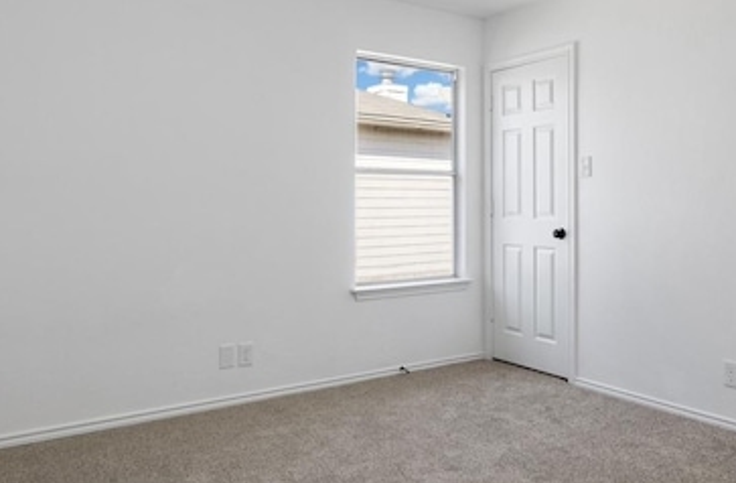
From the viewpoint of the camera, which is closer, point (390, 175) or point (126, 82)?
point (126, 82)

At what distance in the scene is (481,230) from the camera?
4.74m

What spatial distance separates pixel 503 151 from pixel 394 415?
6.69 ft

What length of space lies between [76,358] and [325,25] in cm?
234

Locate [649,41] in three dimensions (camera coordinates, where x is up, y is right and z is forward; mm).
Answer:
(1138, 1607, 3523)

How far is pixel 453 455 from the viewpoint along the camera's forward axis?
117 inches

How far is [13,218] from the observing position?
3255 mm

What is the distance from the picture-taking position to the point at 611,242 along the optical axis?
150 inches

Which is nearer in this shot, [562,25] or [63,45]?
[63,45]

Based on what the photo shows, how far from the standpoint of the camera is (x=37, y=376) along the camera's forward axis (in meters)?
3.35

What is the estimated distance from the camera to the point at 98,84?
11.2 ft

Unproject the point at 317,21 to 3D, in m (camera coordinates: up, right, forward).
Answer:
(1.37, -0.30, 4.02)

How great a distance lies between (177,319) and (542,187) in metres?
2.39

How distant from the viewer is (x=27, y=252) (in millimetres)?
3291

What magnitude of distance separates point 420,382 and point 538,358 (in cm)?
84

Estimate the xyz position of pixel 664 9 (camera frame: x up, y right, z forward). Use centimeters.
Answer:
(129, 165, 343)

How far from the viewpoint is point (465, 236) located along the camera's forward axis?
4.69 metres

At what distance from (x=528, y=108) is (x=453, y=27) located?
2.67 ft

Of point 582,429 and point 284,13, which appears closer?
point 582,429

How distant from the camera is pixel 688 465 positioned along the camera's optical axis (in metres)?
2.76

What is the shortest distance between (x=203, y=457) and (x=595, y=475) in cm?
172
